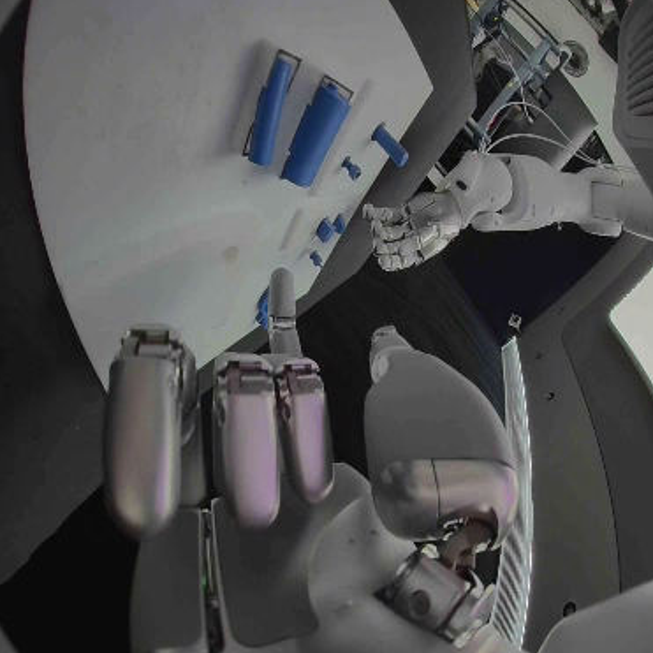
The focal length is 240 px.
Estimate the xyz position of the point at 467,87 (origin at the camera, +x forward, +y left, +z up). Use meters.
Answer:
(0.321, -0.273, 0.378)

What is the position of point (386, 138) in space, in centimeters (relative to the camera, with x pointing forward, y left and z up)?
(22.0, -6.4, 16.4)

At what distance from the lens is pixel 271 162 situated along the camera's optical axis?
146mm

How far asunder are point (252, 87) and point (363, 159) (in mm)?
184

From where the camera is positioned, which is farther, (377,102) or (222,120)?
(377,102)

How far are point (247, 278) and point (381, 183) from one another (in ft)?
0.920

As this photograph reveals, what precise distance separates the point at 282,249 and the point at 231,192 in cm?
12.9

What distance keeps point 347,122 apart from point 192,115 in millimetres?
149

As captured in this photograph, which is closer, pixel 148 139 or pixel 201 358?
pixel 148 139

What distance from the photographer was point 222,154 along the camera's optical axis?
0.126m

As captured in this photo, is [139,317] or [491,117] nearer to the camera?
[139,317]

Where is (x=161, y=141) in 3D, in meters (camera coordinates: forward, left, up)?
(0.088, 0.084, 0.075)

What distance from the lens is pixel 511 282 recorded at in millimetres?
2067

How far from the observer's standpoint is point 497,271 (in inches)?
83.09

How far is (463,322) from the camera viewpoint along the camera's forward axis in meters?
2.020

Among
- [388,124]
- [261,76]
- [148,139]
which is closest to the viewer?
[148,139]

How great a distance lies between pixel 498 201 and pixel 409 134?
169mm

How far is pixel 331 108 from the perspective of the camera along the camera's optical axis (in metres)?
0.126

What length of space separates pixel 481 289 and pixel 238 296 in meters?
2.724

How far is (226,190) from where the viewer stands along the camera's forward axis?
151 mm

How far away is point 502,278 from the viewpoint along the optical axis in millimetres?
2106

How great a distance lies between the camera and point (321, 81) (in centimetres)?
11.6

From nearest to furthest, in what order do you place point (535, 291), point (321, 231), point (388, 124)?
point (388, 124), point (321, 231), point (535, 291)
